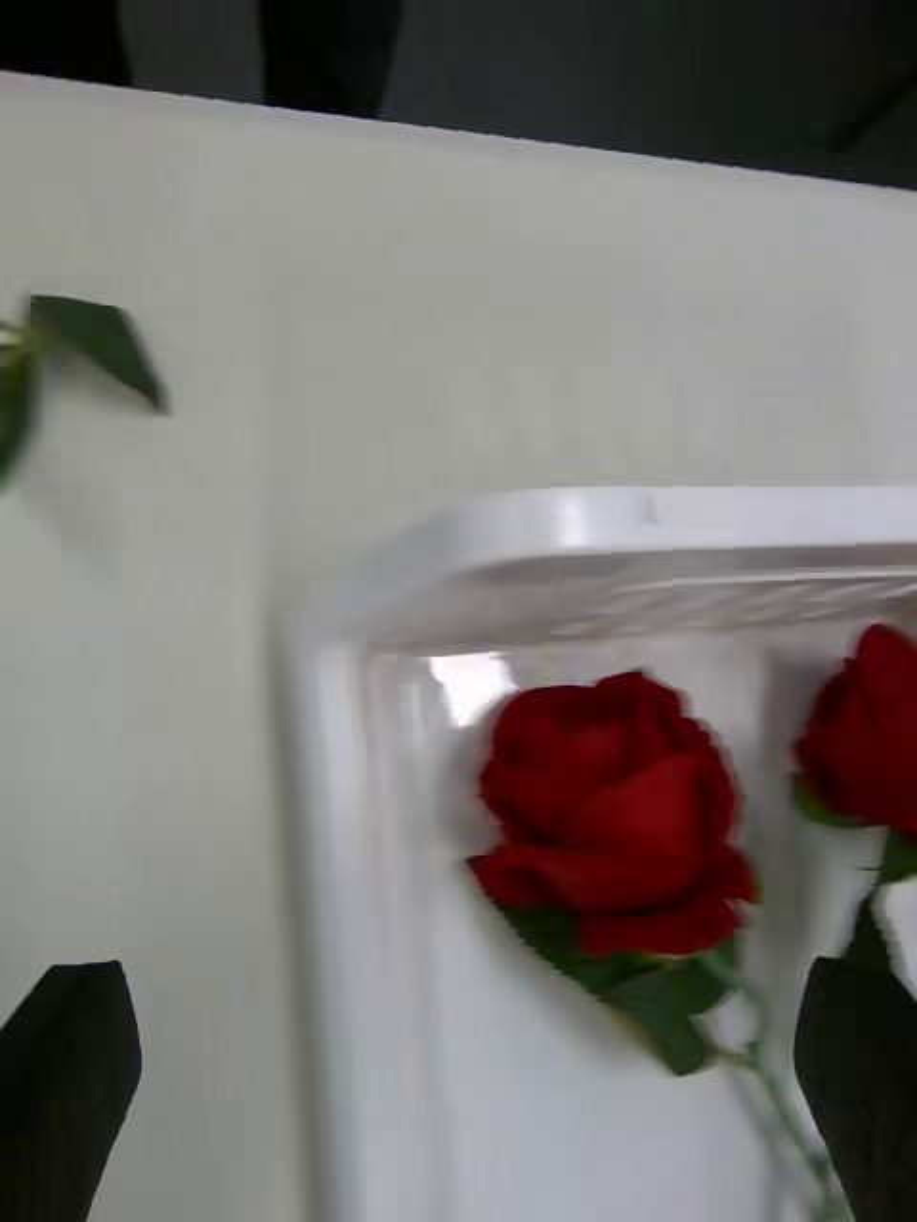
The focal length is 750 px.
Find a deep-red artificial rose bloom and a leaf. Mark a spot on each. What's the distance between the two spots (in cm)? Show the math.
Deep-red artificial rose bloom: pixel (619, 808), depth ~ 19.9 cm
Leaf: pixel (113, 340), depth ~ 23.8 cm
Difference across the image ~ 20.6 cm
Depth difference = 23.8 - 19.9 = 3.9 cm
Total distance = sqrt(difference across the image**2 + depth difference**2) = sqrt(20.6**2 + 3.9**2) = 21.0 cm
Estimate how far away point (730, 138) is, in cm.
127.8
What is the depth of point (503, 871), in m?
0.235
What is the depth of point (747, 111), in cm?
129.4
